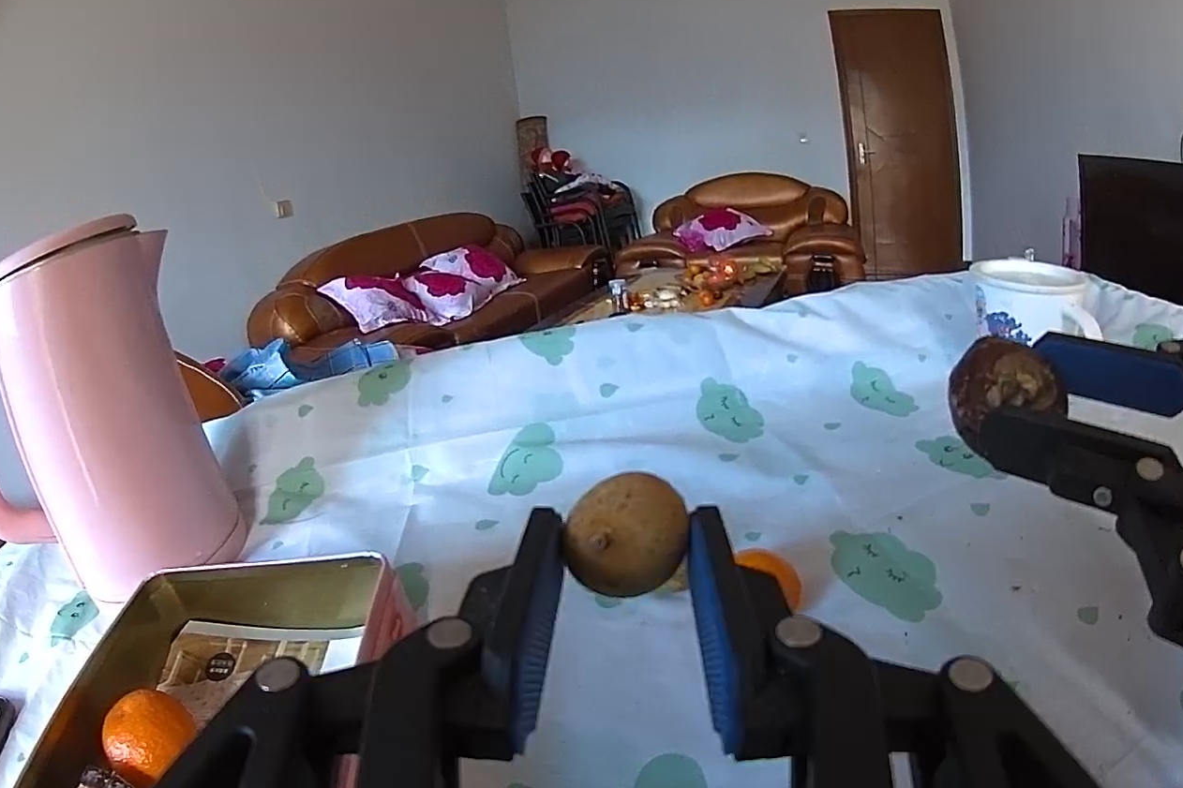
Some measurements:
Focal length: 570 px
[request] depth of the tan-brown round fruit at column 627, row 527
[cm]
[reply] The tan-brown round fruit at column 627, row 527 sits about 10.8 centimeters away.
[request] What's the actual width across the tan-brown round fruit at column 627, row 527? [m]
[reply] It measures about 0.024 meters.
